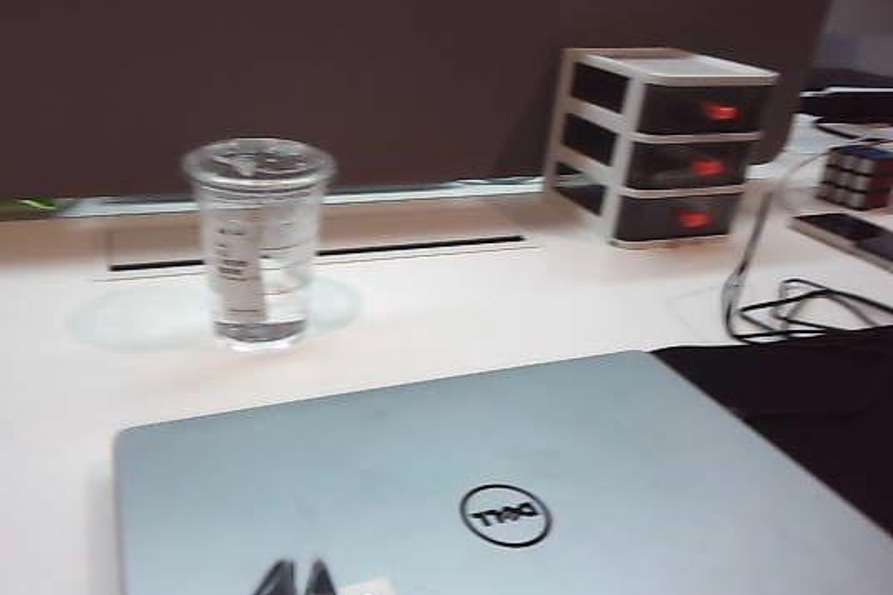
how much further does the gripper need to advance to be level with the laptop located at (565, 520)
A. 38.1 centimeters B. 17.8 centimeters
B
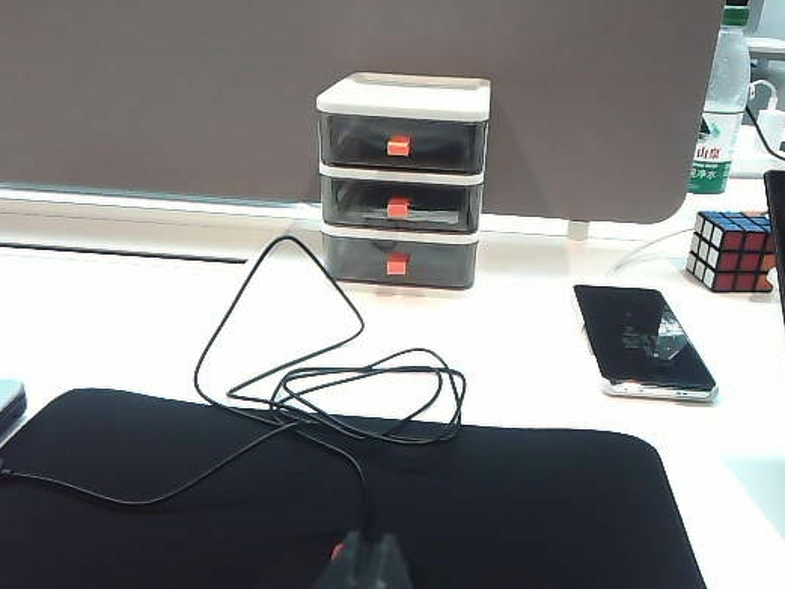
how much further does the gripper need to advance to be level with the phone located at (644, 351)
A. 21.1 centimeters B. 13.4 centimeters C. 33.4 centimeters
C
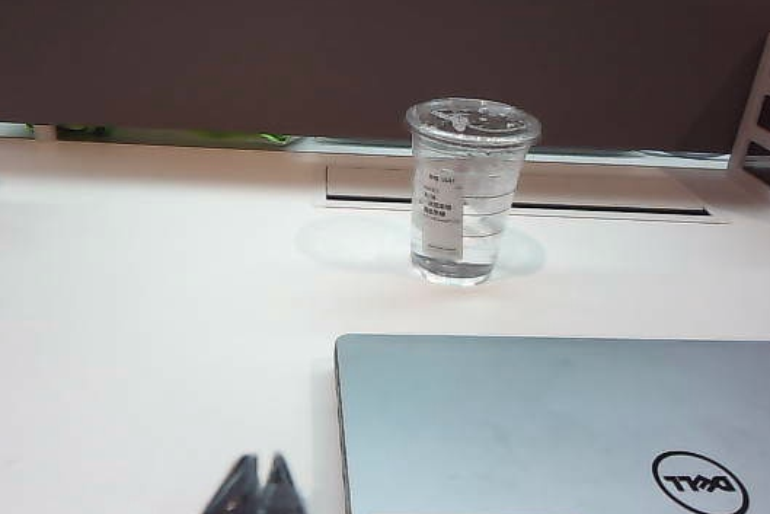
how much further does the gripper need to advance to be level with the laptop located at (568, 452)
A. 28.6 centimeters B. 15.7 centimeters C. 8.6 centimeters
B
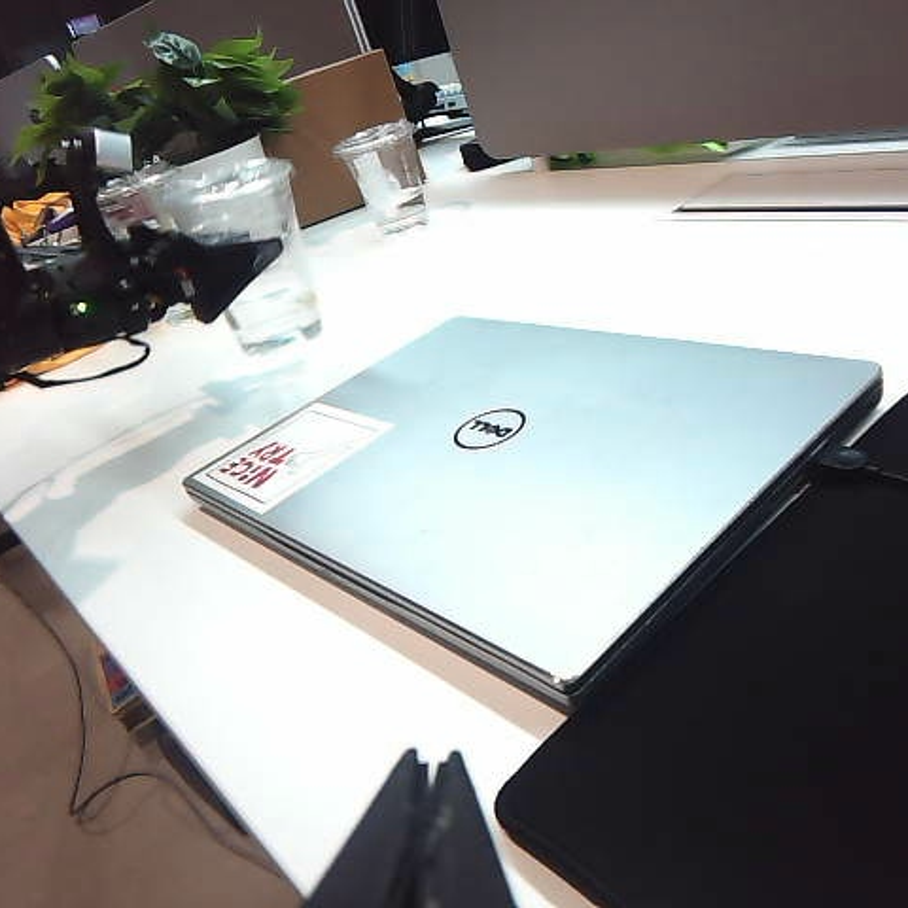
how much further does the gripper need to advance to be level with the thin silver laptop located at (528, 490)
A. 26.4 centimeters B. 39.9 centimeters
A
